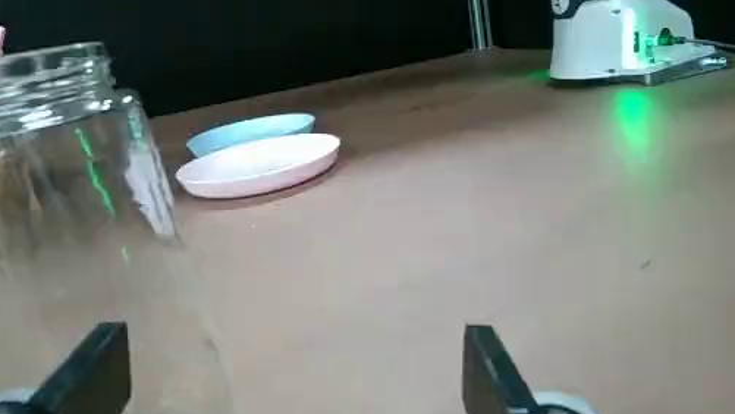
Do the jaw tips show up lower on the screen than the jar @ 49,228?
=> yes
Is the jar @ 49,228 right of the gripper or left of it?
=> left
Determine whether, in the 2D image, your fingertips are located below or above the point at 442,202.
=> below
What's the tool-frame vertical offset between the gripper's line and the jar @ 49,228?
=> up: 2.9cm
